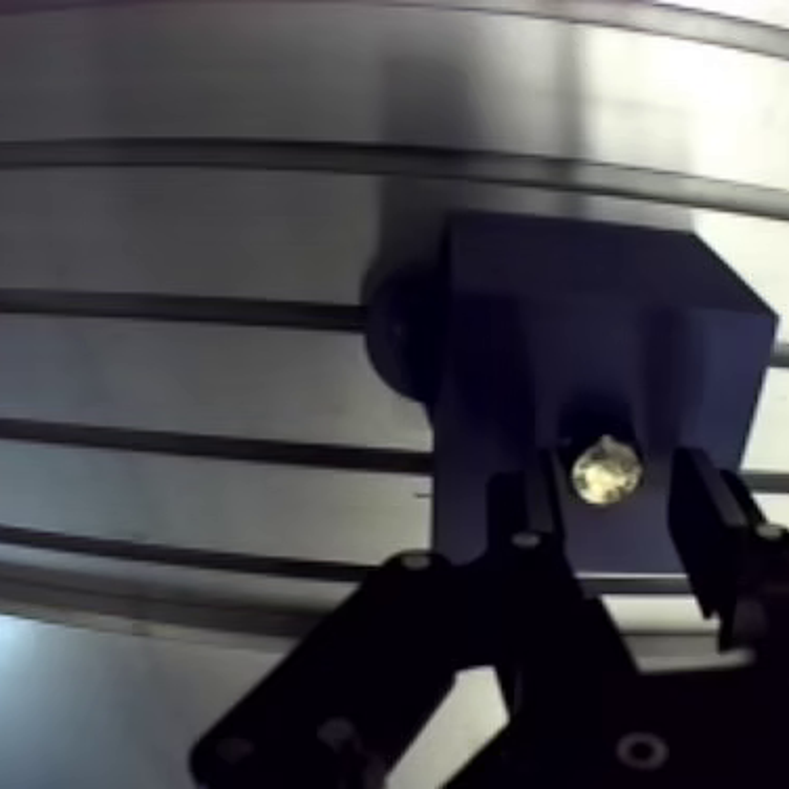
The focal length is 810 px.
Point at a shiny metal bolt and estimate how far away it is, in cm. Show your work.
Location: (607, 468)
Endpoints: (580, 494), (635, 450)
Apparent span = √((635 − 580)² + (494 − 450)²) = 70 px
Physical span ≈ 1.6 cm
Depth = focal length × physical span / apparent span = 810 × 1.6 / 70 = 18.5 cm
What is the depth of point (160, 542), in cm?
28.1
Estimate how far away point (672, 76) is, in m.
0.21
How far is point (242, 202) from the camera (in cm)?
22.5
